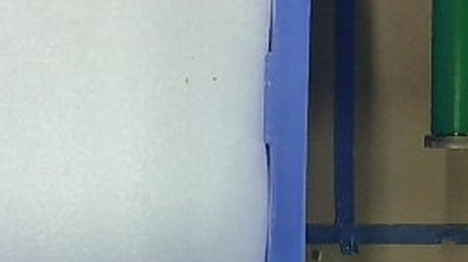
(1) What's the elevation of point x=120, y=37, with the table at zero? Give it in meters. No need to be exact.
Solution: 0.03 m
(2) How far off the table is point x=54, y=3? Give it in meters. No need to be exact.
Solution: 0.03 m
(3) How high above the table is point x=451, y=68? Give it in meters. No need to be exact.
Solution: 0.07 m
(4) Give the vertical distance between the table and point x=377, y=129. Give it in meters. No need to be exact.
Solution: 0.00 m
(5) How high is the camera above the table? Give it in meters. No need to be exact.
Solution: 0.40 m
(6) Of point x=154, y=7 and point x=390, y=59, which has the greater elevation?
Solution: point x=154, y=7
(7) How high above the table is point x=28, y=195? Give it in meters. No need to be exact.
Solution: 0.03 m
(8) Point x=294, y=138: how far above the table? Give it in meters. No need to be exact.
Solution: 0.13 m
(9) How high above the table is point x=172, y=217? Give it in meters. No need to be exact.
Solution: 0.03 m
